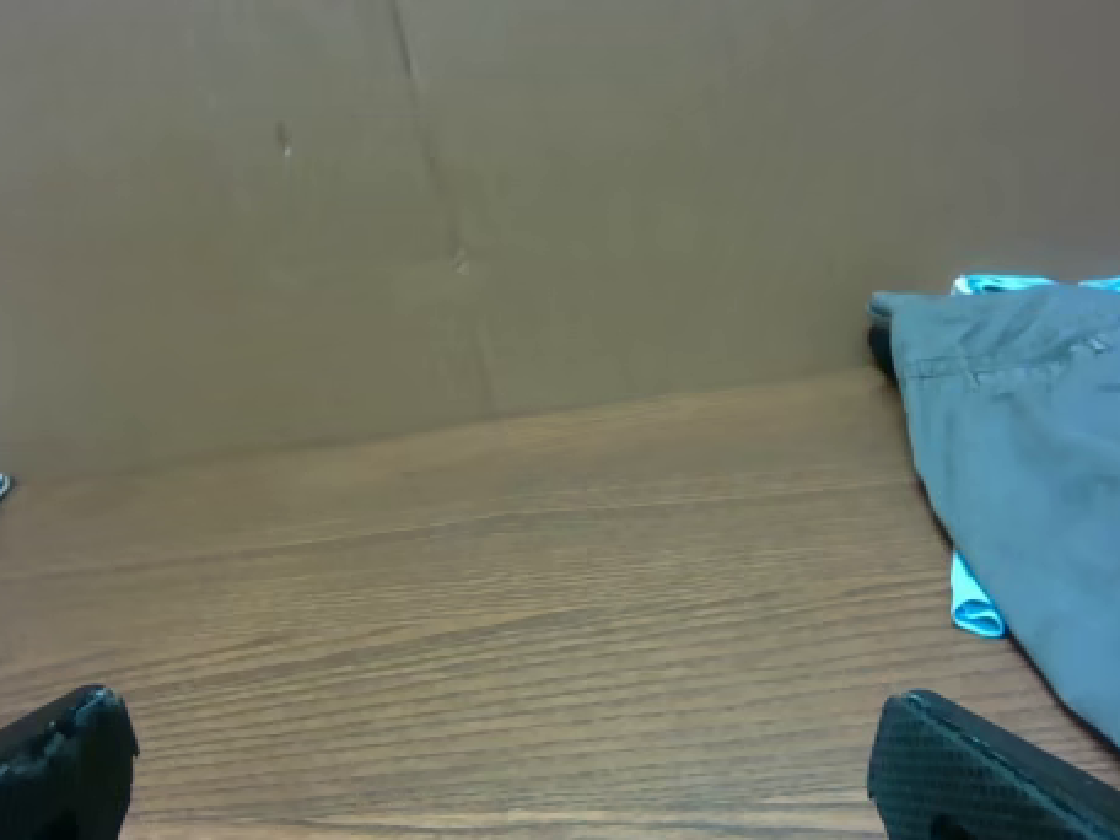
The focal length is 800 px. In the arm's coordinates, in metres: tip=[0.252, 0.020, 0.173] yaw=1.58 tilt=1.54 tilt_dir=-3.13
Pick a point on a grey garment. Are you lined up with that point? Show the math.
Grey garment: pixel (1101, 401)
Spot straight below the gripper: below the picture
Error right in the picture ≈ 0.280 m
Error up in the picture ≈ 0.299 m
Picture right, in the arm's axes = (cos(yaw), sin(yaw)) = (cos(1.58), sin(1.58)) = (-0.009, 1.000)
Picture up, in the arm's axes = (-sin(yaw), cos(yaw)) = (-1.000, -0.009)
Move = error right * picture right + error up * picture up = 0.280 * (-0.009, 1.000) + 0.299 * (-1.000, -0.009) = (-0.302, 0.277) m
New position = tip + move = (0.252, 0.020) + (-0.302, 0.277) = (-0.050, 0.297) m
Length of the move = sqrt((-0.302)^2 + 0.277^2) = 0.410 m
Lined up (within 0.02 m)? 0.410 >= 0.02, so no
